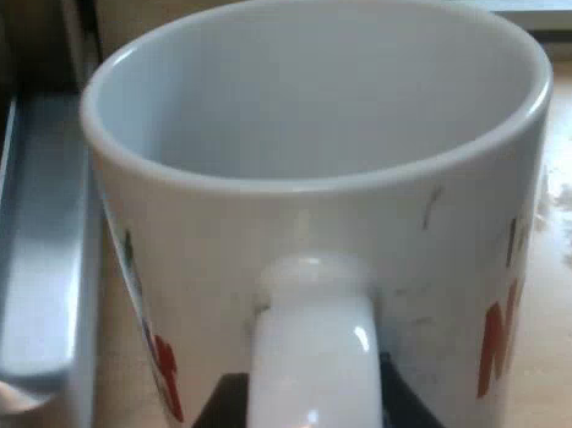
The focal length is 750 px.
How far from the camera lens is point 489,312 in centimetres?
13.1

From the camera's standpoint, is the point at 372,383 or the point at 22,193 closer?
the point at 372,383

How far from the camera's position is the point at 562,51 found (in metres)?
0.388

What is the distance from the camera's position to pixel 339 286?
0.103 m

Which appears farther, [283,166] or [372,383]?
[283,166]

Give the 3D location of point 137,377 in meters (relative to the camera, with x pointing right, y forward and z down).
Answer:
(-0.049, 0.247, 0.054)

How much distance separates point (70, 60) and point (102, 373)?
10.7 cm

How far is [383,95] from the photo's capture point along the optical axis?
0.532ft

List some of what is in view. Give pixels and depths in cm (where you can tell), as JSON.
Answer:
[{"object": "rail", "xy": [475, 0]}, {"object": "drip tray", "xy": [22, 312], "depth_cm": 19.8}, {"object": "mug", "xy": [316, 177]}]

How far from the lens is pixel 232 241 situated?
0.107 metres

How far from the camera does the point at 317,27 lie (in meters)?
0.160

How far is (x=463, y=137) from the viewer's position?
15.0cm

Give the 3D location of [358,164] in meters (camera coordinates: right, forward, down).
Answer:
(0.016, 0.171, -0.011)

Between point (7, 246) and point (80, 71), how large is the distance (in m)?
0.083

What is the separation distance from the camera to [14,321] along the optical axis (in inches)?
7.68

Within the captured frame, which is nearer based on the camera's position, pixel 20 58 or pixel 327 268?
pixel 327 268

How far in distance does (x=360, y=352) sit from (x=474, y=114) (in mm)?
72

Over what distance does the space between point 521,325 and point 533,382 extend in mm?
24
